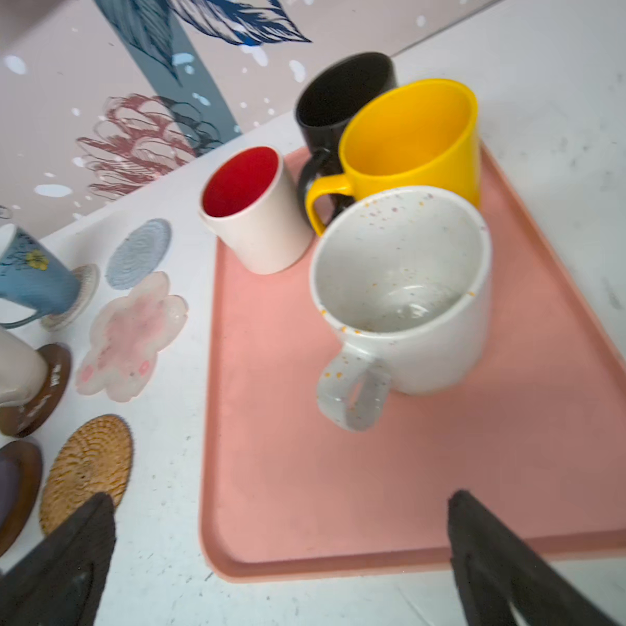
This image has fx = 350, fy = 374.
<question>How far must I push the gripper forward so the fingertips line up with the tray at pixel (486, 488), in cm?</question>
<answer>6.8 cm</answer>
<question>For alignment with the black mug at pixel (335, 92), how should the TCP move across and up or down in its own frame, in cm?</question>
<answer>Right 5.1 cm / up 10.6 cm</answer>
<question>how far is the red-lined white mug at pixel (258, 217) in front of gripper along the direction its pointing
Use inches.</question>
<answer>8.8 in</answer>
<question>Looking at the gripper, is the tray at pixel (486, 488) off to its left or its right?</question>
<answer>Right</answer>
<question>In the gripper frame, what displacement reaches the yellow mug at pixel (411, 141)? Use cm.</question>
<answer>Right 9.9 cm / up 7.3 cm / forward 22.0 cm</answer>
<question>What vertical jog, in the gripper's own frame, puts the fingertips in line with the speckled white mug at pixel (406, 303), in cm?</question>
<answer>Down 2.7 cm</answer>
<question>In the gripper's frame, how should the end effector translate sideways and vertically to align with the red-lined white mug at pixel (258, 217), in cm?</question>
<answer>Left 1.5 cm / up 2.0 cm</answer>
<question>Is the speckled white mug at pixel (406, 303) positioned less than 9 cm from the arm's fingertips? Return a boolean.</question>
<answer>False</answer>
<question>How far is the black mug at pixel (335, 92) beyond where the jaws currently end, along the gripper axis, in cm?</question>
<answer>28.7 cm</answer>
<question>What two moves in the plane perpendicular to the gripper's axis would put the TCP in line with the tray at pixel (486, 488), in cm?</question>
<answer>Right 11.5 cm / down 8.3 cm</answer>
